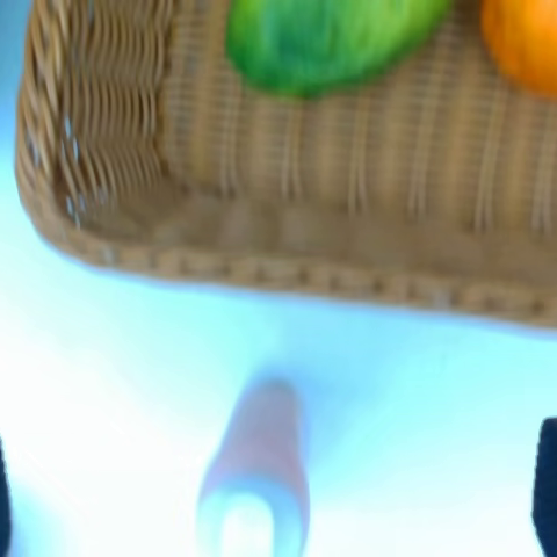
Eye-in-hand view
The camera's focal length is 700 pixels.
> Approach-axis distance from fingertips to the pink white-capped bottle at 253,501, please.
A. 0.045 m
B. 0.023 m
A
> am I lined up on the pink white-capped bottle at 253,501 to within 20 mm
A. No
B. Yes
A
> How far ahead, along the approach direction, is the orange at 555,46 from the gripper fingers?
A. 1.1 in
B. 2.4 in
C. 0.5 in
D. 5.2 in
D
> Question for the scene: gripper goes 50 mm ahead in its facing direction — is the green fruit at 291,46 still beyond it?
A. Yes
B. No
A
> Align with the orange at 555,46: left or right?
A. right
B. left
A
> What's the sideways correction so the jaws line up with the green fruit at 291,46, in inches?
Right: 0.4 in
